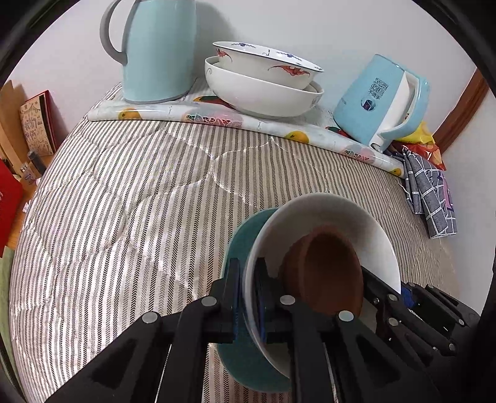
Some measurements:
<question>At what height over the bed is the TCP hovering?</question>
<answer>~0.03 m</answer>
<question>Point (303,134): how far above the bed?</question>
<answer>~0.02 m</answer>
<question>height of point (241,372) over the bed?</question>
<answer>~0.04 m</answer>
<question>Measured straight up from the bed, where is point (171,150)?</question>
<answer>~0.00 m</answer>
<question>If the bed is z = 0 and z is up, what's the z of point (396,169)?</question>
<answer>~0.02 m</answer>
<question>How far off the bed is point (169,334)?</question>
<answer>~0.08 m</answer>
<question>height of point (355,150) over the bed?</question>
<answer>~0.02 m</answer>
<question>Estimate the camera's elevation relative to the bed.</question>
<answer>~0.16 m</answer>
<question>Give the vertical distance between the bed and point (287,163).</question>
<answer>~0.00 m</answer>
